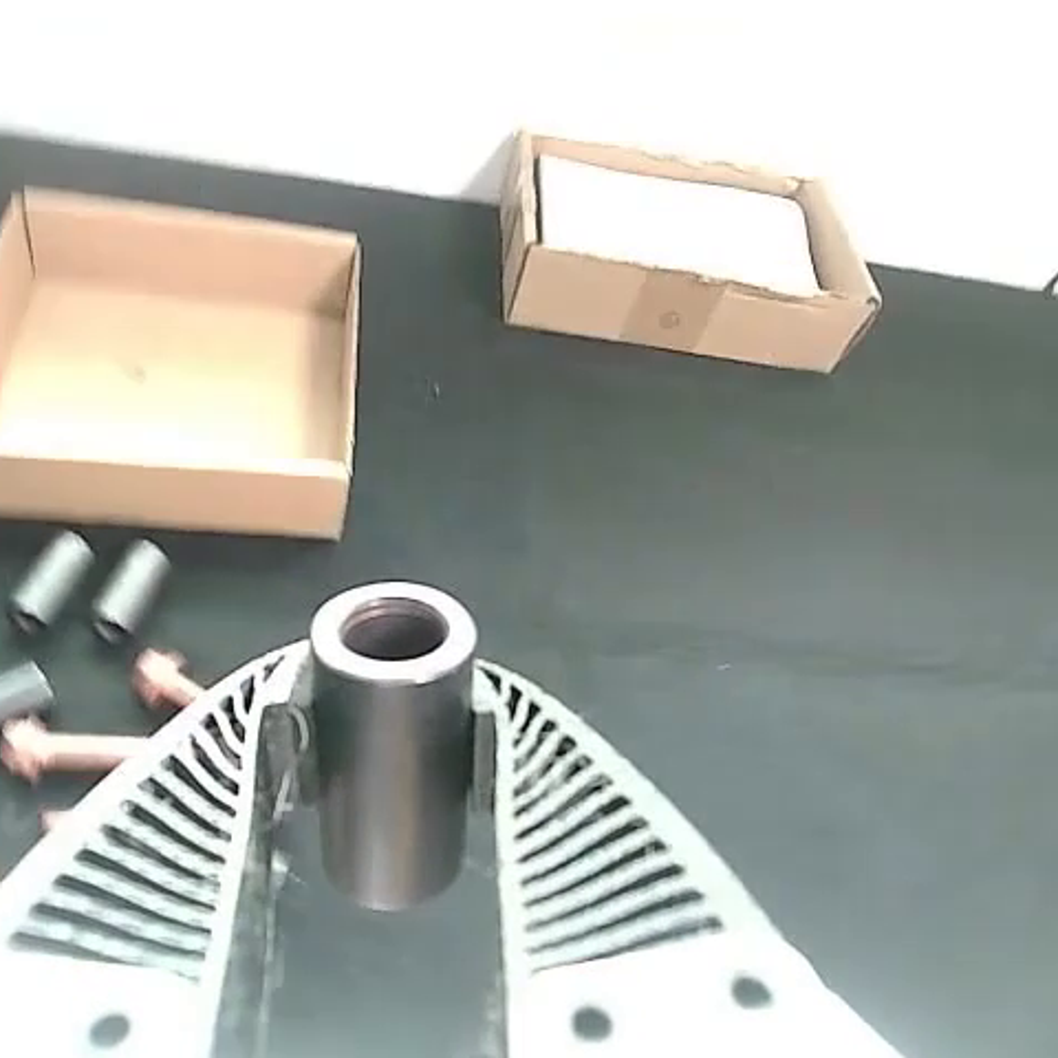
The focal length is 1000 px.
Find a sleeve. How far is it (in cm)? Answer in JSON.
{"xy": [386, 761], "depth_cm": 11.9}
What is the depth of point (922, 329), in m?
0.60
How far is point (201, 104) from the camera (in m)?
0.55
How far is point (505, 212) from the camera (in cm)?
57.0
